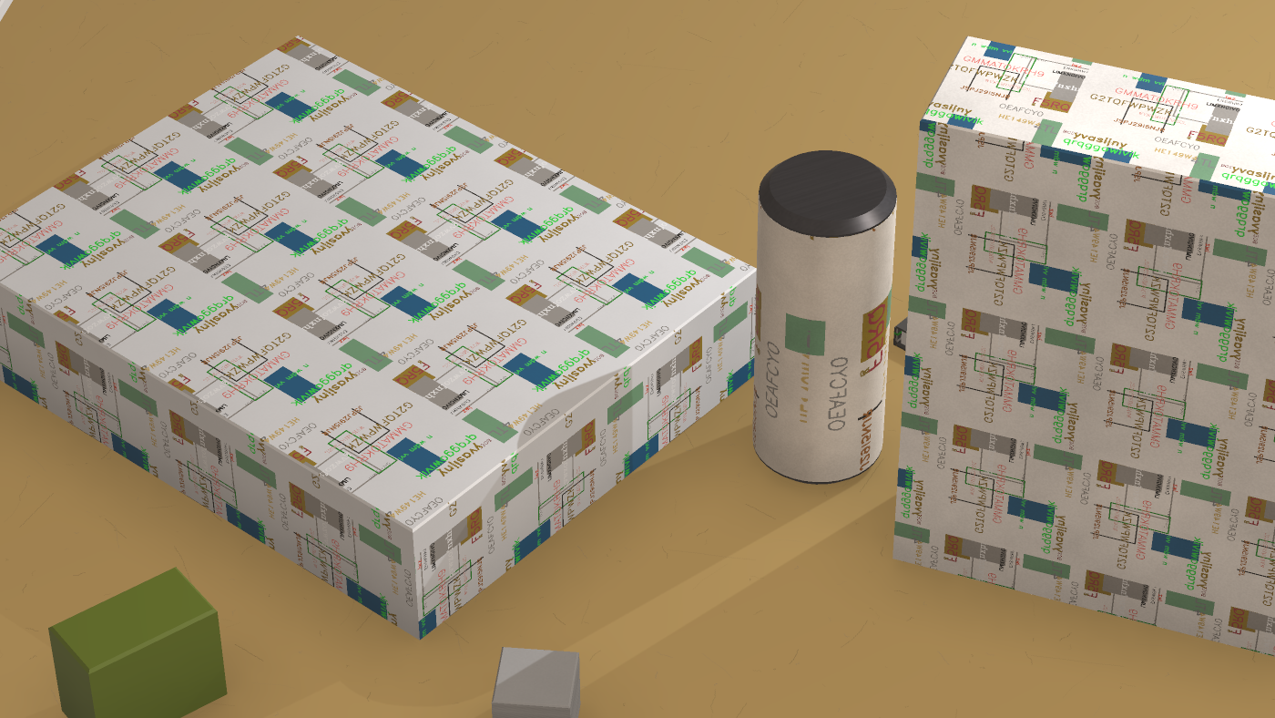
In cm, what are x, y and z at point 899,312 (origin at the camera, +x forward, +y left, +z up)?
(141.8, -11.2, 2.0)

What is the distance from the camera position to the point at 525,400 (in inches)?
50.63

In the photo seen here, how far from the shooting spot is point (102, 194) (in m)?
1.39

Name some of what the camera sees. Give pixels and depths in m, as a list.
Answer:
- box (365, 327): 1.321 m
- can (822, 315): 1.272 m

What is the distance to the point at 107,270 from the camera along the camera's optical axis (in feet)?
4.43

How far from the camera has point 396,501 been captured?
124.1 centimetres

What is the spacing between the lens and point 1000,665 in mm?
1255

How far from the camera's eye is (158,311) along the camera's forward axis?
1329 mm

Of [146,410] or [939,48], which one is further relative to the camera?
[939,48]

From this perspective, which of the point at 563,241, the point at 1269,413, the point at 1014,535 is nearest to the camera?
the point at 1269,413

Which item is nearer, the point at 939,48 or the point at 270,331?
the point at 270,331

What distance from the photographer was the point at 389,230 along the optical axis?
1.37m

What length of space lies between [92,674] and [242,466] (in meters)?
0.13

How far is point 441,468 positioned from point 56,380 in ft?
0.63

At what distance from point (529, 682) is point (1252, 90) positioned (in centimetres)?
52.8

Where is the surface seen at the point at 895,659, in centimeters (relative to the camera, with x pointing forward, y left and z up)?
(125.8, -9.8, -11.4)

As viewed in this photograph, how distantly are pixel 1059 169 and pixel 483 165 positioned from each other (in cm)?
32.9

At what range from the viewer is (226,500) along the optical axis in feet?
4.30
